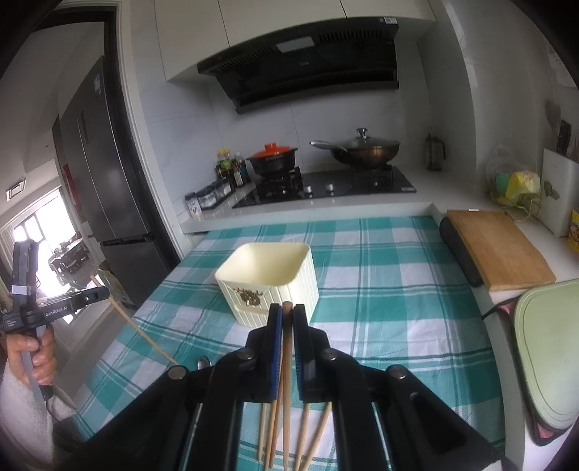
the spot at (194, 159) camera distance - 1032 millimetres
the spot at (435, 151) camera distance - 838 millimetres
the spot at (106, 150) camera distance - 763 millimetres
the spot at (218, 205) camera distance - 1041 millimetres
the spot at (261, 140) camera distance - 1203 millimetres
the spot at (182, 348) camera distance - 411 millimetres
